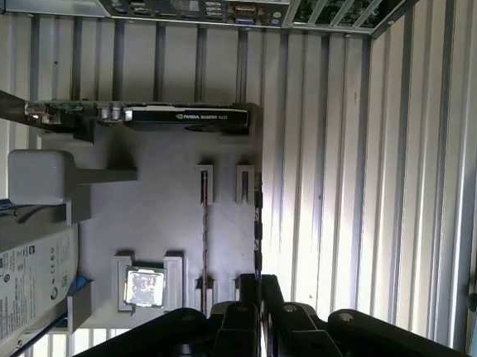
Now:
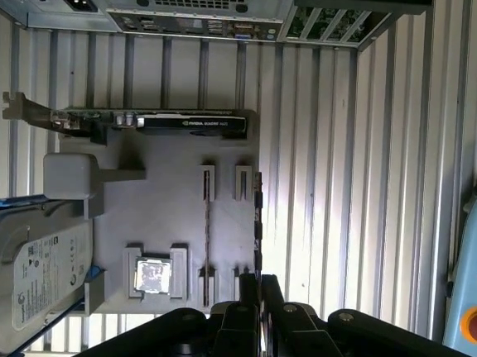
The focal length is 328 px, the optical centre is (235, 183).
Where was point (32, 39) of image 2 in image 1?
[11, 25]
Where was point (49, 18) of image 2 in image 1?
[29, 1]
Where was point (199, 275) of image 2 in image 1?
[196, 286]
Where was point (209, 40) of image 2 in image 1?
[207, 27]
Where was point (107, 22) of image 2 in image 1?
[93, 6]
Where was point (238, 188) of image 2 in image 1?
[239, 190]
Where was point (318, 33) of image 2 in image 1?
[328, 18]
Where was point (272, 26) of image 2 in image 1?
[278, 9]
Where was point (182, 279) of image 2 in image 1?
[177, 291]
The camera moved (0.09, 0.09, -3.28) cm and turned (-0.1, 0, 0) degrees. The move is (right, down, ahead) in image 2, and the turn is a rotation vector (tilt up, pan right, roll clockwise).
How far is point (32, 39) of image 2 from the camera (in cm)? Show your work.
Match in image 1: (11, 25)
Lens distortion: small
Corrected for the turn = (11, 25) rotated by (0.1, 0, 0) degrees = (11, 24)
Shift in x = 11 - 32 = -21 px
Pixels from centre = 11 - 235 = -224 px
Depth = (focal length * move right - pixels from centre * move ahead) / shift = (328 * 0.09 - (-224) * (-3.28)) / (-21) = (29.52 - 734.72) / (-21) = -705.2 / (-21) = 33.6 cm
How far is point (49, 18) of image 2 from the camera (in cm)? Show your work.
Match in image 1: (29, 1)
Lens distortion: small
Corrected for the turn = (29, 1) rotated by (0.1, 0, 0) degrees = (29, 0)
Shift in x = 29 - 49 = -20 px
Pixels from centre = 29 - 235 = -206 px
Depth = (focal length * move right - pixels from centre * move ahead) / shift = (328 * 0.09 - (-206) * (-3.28)) / (-20) = (29.52 - 675.68) / (-20) = -646.16 / (-20) = 32.3 cm
